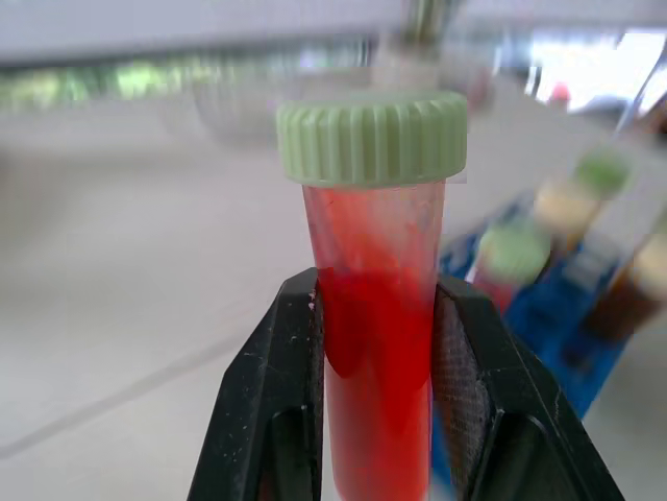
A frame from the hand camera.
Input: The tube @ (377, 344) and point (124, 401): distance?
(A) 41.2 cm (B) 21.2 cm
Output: B
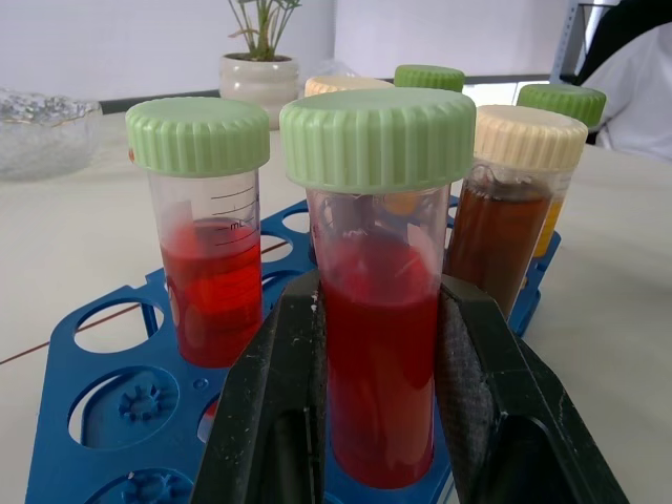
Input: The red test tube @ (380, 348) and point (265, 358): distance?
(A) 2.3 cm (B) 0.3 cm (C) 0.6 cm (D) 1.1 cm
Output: A
